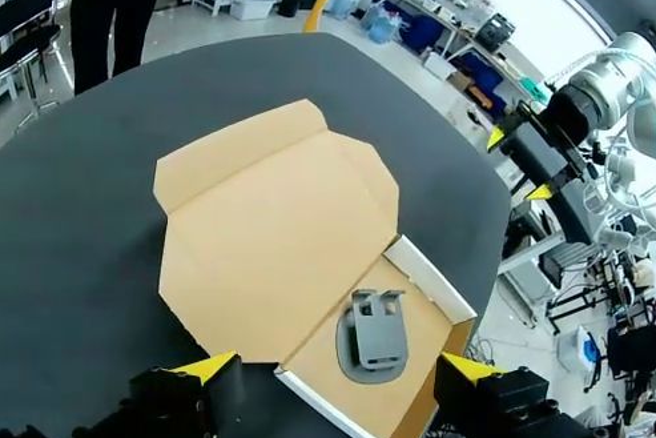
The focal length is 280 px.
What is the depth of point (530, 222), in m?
1.76
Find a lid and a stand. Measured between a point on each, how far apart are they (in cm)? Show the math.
Lid: pixel (265, 229), depth ≈ 21.2 cm
Stand: pixel (374, 336), depth ≈ 26.5 cm
Offset in the image plane ≈ 13.4 cm
Depth offset = 26.5 - 21.2 = 5.3 cm
Straight-line distance = √(offset in the image plane² + depth offset²) = √(13.4² + 5.3²) = 14.4 cm
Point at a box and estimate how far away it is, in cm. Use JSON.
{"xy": [435, 294], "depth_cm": 32.5}
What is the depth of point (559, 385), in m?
1.65
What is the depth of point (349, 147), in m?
0.28
